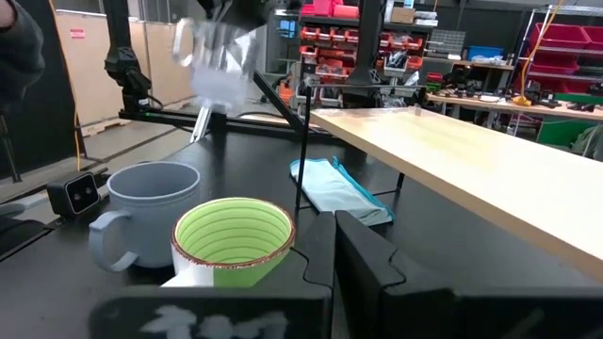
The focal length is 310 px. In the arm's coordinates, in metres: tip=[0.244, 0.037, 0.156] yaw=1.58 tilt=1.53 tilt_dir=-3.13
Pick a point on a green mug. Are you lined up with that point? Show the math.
Green mug: at (233, 234)
Going straight down, the gripper lands: below the picture
Gap right in the picture: about -0.065 m
Gap up in the picture: about 0.129 m
Picture right, in the arm's axes = (cos(yaw), sin(yaw)) = (cos(1.58), sin(1.58)) = (-0.009, 1.000)
Picture up, in the arm's axes = (-sin(yaw), cos(yaw)) = (-1.000, -0.009)
Move = gap right * picture right + gap up * picture up = -0.065 * (-0.009, 1.000) + 0.129 * (-1.000, -0.009) = (-0.128, -0.066) m
Target = tip + move = (0.244, 0.037) + (-0.128, -0.066) = (0.116, -0.029) m
Length of the move = sqrt((-0.128)^2 + (-0.066)^2) = 0.144 m
Lined up (within 0.02 m)? 0.144 >= 0.02, so no
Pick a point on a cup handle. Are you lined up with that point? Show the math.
Cup handle: at (101, 224)
Going straight down, the gripper lands: below the picture
Gap right in the picture: about -0.175 m
Gap up in the picture: about 0.125 m
Picture right, in the arm's axes = (cos(yaw), sin(yaw)) = (cos(1.58), sin(1.58)) = (-0.009, 1.000)
Picture up, in the arm's axes = (-sin(yaw), cos(yaw)) = (-1.000, -0.009)
Move = gap right * picture right + gap up * picture up = -0.175 * (-0.009, 1.000) + 0.125 * (-1.000, -0.009) = (-0.123, -0.176) m
Target = tip + move = (0.244, 0.037) + (-0.123, -0.176) = (0.121, -0.139) m
Length of the move = sqrt((-0.123)^2 + (-0.176)^2) = 0.215 m
Lined up (within 0.02 m)? 0.215 >= 0.02, so no
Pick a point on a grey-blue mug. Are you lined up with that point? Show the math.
Grey-blue mug: at (154, 187)
Going straight down, the gripper lands: below the picture
Gap right in the picture: about -0.173 m
Gap up in the picture: about 0.217 m
Picture right, in the arm's axes = (cos(yaw), sin(yaw)) = (cos(1.58), sin(1.58)) = (-0.009, 1.000)
Picture up, in the arm's axes = (-sin(yaw), cos(yaw)) = (-1.000, -0.009)
Move = gap right * picture right + gap up * picture up = -0.173 * (-0.009, 1.000) + 0.217 * (-1.000, -0.009) = (-0.215, -0.175) m
Target = tip + move = (0.244, 0.037) + (-0.215, -0.175) = (0.029, -0.138) m
Length of the move = sqrt((-0.215)^2 + (-0.175)^2) = 0.277 m
Lined up (within 0.02 m)? 0.277 >= 0.02, so no
